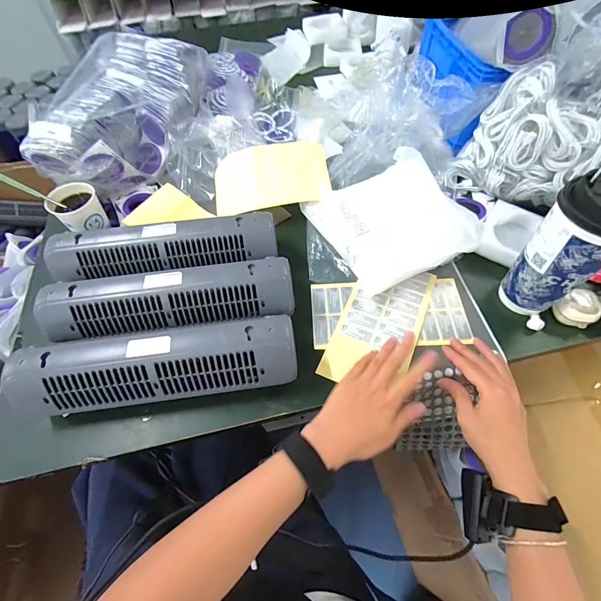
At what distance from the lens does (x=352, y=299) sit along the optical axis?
46.8 centimetres

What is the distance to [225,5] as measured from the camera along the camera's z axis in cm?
141.4

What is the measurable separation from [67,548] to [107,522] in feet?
0.931

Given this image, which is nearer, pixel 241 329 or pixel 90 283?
pixel 241 329

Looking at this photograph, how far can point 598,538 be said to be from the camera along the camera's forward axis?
38.7 cm

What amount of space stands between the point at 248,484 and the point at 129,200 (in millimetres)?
500

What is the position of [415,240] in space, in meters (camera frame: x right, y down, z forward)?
(0.164, -0.086, 0.465)

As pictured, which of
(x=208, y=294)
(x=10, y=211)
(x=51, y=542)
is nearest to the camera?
(x=208, y=294)

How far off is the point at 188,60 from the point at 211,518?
74.3cm

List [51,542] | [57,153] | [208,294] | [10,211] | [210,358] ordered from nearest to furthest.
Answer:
[210,358] → [208,294] → [57,153] → [51,542] → [10,211]

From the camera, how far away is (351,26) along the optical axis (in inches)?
34.73

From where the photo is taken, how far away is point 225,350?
13.88 inches

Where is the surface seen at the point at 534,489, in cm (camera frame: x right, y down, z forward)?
(23.1, 18.6, 32.0)

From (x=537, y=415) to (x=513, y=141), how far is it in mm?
396

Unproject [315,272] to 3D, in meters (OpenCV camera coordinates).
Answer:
(0.023, -0.043, 0.499)

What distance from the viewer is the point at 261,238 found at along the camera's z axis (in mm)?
455

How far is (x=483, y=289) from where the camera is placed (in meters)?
0.472

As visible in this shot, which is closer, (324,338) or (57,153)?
(324,338)

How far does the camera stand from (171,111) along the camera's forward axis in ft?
1.936

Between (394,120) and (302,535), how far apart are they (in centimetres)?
71.4

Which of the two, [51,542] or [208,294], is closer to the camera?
[208,294]

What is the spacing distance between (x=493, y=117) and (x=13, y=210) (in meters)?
1.335

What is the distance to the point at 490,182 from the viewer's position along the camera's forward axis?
52.8 cm
